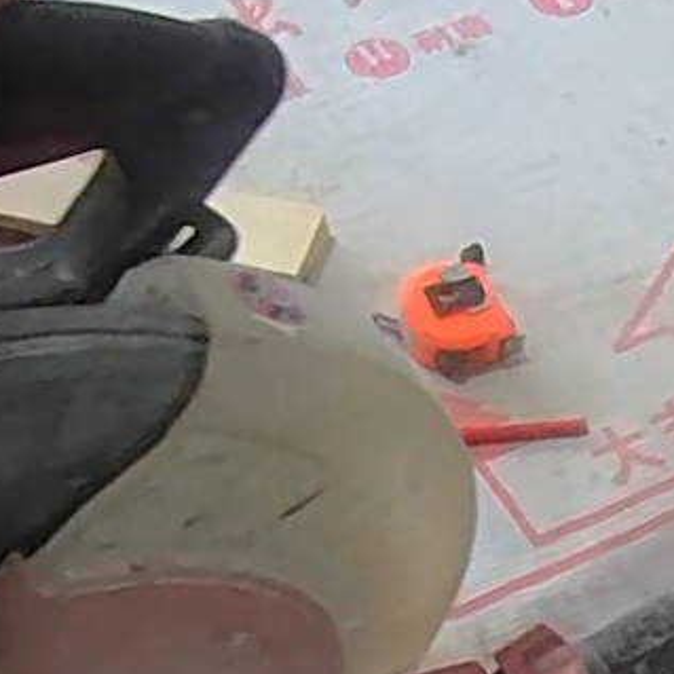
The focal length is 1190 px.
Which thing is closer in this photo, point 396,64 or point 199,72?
point 199,72

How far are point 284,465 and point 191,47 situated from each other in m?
0.127

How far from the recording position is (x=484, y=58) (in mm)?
970

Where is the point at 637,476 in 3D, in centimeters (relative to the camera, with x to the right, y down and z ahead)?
(17.4, 8.1, 71.2)

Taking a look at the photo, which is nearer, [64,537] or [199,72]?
[64,537]

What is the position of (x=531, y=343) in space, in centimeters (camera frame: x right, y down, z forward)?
(12.3, 0.4, 77.0)

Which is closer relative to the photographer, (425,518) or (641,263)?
(425,518)

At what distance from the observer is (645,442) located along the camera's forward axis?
726 mm

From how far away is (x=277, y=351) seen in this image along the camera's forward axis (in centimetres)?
26.3

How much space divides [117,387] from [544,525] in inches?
18.36

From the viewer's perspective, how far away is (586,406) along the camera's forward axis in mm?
743

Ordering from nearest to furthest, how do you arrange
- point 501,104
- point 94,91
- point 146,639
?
point 146,639
point 94,91
point 501,104

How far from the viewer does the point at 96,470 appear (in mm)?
279

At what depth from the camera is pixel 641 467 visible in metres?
0.717

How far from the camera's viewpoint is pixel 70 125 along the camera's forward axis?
0.327m

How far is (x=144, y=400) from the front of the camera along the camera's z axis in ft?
0.885

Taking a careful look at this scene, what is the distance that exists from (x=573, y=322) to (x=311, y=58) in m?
0.332

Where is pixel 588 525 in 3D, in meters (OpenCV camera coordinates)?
(0.141, 0.106, 0.690)

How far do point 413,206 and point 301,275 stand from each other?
116 mm

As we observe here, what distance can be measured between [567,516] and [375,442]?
41.9 centimetres

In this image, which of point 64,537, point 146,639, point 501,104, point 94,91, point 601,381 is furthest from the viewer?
point 501,104

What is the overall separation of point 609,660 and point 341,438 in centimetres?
34.1

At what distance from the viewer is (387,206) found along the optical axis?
85.2 centimetres
